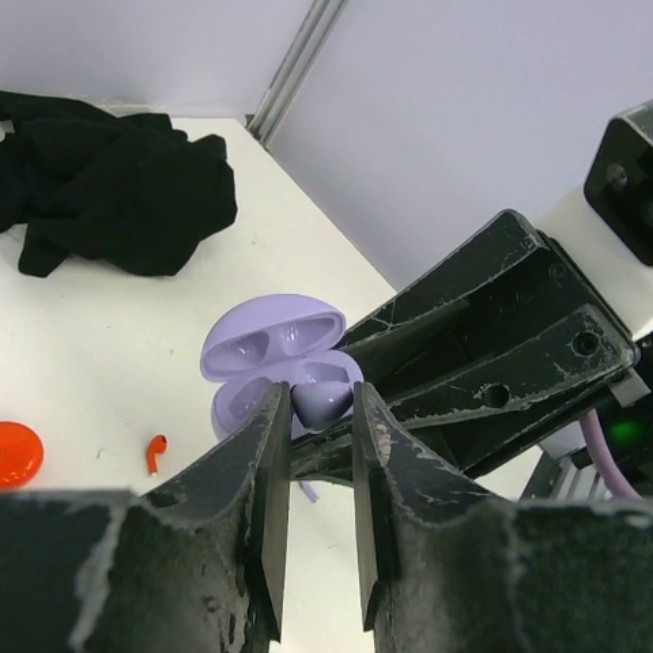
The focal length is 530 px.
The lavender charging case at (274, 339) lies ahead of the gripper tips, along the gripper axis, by 1.9 centimeters.
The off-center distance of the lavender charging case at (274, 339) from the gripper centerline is 1.4 centimeters left.
